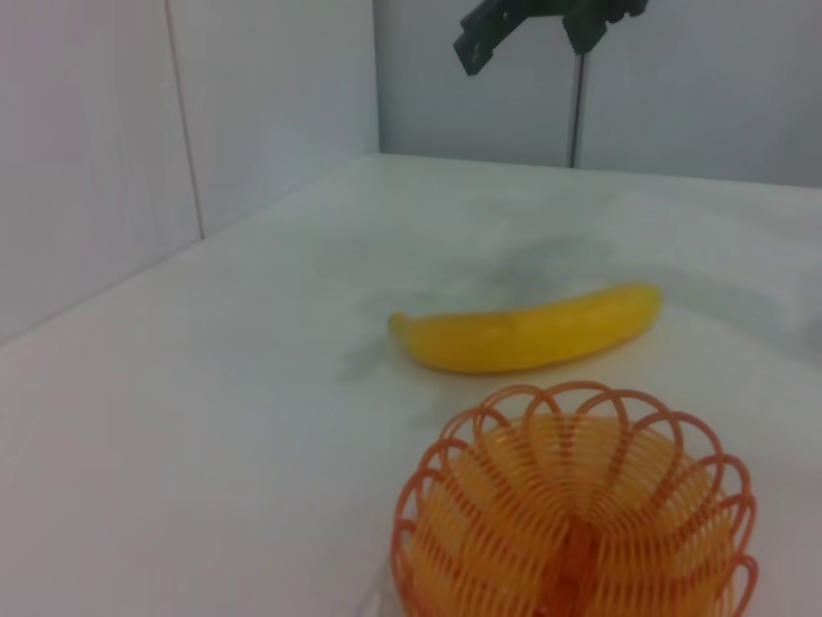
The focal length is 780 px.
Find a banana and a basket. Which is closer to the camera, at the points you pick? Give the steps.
Banana: pixel (529, 329), depth ~ 46.9 cm
Basket: pixel (576, 513), depth ~ 33.7 cm
Depths: 33.7 < 46.9
Closer: basket
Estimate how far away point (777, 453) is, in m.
0.401
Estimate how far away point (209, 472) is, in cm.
39.9
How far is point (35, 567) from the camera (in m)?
0.340
